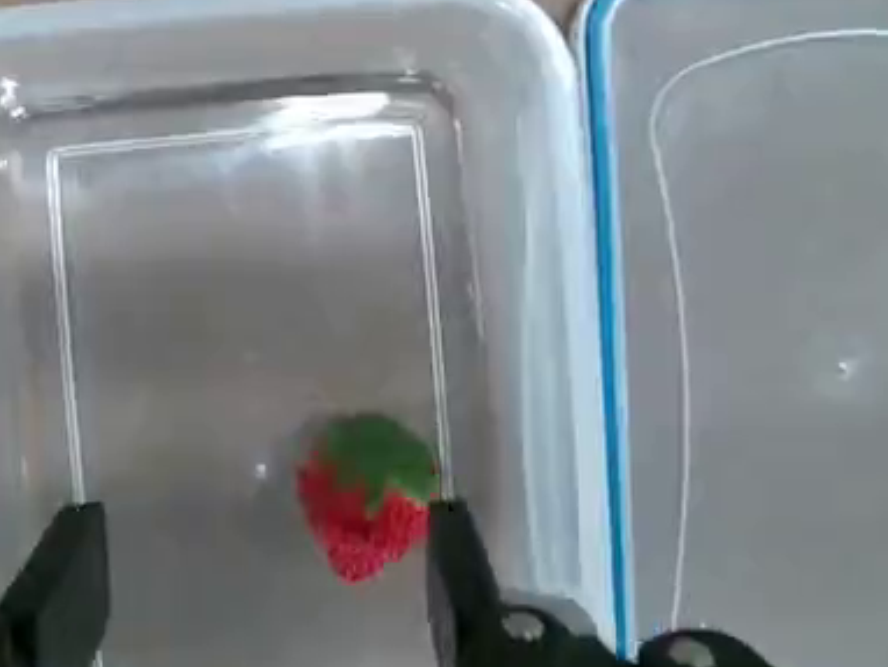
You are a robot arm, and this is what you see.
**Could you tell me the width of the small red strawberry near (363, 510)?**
3.4 cm

